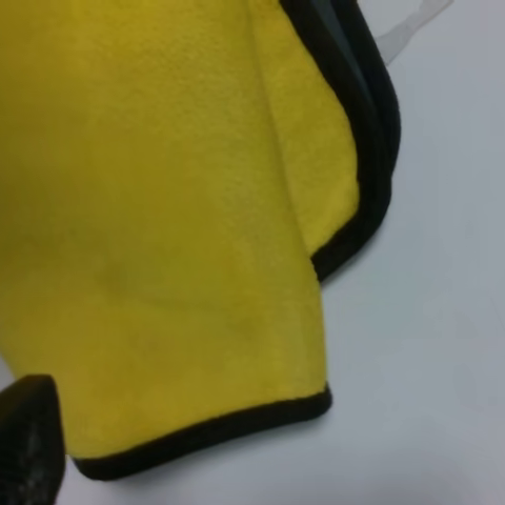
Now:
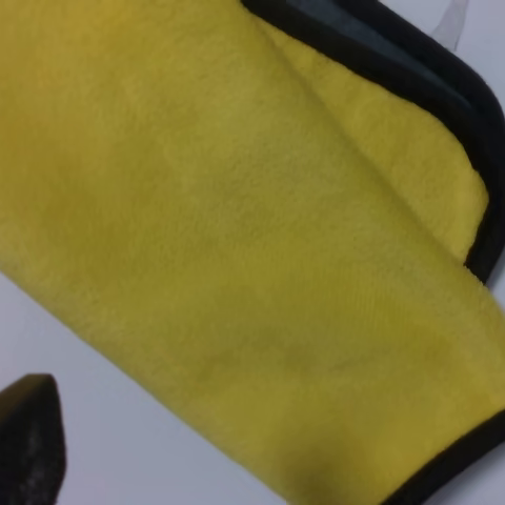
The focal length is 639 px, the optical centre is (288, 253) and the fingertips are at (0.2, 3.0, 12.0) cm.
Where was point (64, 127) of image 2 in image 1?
out of view
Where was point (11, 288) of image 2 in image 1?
out of view
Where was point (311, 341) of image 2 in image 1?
[141, 266]
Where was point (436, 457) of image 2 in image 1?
[208, 420]
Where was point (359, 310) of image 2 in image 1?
[201, 257]
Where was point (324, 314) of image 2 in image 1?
[166, 245]
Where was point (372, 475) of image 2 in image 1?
[139, 416]
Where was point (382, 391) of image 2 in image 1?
[185, 341]
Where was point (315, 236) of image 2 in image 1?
[191, 166]
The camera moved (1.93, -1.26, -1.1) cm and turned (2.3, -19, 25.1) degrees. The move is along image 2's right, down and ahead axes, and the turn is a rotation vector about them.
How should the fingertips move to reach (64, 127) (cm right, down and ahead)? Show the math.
Match in image 1: out of view, so can't triangulate
Depth by eye: about 21.4 cm
Right of the camera = (x - centre x) * depth / focal length = (64 - 288) * 21.4 / 639 = -7.5 cm
Down from the camera = (y - centre y) * depth / focal length = (127 - 253) * 21.4 / 639 = -4.2 cm
Offset = (right, down, depth) - fingertips = (-7.5, -4.2, 21.4) - (0.2, 3.0, 12.0) = (-7.7, -7.2, 9.4) cm
Would the fingertips close on that exact spot? no
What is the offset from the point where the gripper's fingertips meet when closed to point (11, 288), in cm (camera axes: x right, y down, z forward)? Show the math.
Match in image 1: out of view, so can't triangulate
Depth by eye: about 25.4 cm
Right of the camera = (x - centre x) * depth / focal length = (11 - 288) * 25.4 / 639 = -11.0 cm
Down from the camera = (y - centre y) * depth / focal length = (288 - 253) * 25.4 / 639 = 1.4 cm
Offset = (right, down, depth) - fingertips = (-11.0, 1.4, 25.4) - (0.2, 3.0, 12.0) = (-11.2, -1.6, 13.4) cm
Would the fingertips close on that exact spot? no
